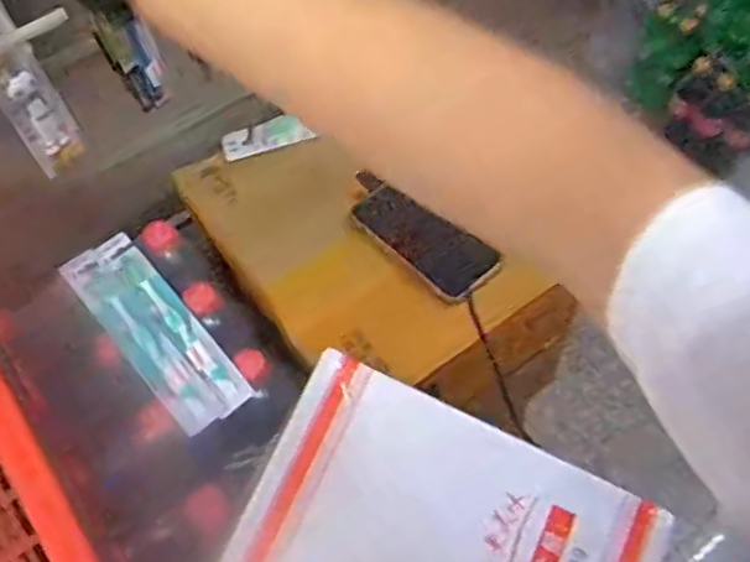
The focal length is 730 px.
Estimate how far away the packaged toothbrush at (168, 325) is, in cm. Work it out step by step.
Edge pixels: (98, 247), (233, 412)
Physical size across the view ≈ 19.2 cm
Size in the image = √((233 − 98)² + (412 − 247)²) = 213 px
Depth = focal length × physical size / size in the image = 730 × 19.2 / 213 = 65.8 cm
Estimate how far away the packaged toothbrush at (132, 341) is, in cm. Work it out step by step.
Edge pixels: (80, 254), (212, 422)
Physical size across the view ≈ 19.0 cm
Size in the image = √((212 − 80)² + (422 − 254)²) = 214 px
Depth = focal length × physical size / size in the image = 730 × 19.0 / 214 = 64.8 cm
